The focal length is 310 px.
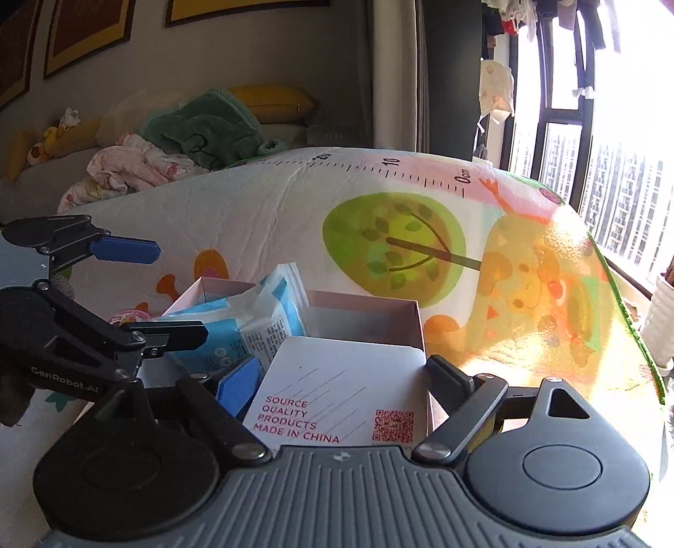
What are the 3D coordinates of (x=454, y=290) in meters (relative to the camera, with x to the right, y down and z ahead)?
(0.125, 0.007, 0.333)

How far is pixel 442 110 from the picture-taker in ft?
2.48

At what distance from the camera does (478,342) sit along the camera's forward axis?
1.026ft

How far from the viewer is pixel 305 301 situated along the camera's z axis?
10.20 inches

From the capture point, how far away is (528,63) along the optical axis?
2144mm

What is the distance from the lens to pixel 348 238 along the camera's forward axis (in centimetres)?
35.0

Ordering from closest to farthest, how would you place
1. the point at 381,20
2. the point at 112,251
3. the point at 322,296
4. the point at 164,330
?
the point at 164,330, the point at 112,251, the point at 322,296, the point at 381,20

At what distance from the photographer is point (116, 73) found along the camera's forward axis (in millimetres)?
896

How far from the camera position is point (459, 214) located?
1.173ft

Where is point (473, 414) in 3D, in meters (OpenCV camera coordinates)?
(0.032, 0.032, 0.068)

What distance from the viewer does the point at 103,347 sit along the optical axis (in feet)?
0.38

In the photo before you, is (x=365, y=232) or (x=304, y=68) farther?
(x=304, y=68)

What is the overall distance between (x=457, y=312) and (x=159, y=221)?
38.3 cm

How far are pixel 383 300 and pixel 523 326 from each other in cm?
18.7

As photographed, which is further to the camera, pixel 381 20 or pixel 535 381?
pixel 381 20

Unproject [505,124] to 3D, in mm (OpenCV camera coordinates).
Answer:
(1868, -1827, 2902)

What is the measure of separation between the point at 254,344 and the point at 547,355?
0.31m

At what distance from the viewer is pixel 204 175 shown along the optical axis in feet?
1.35

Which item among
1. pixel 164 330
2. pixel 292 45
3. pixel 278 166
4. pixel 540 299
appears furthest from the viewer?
pixel 292 45

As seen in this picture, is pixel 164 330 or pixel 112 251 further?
pixel 112 251

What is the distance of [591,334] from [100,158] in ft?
3.72

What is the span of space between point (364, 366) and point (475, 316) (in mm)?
238

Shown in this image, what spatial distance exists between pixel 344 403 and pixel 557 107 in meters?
3.15
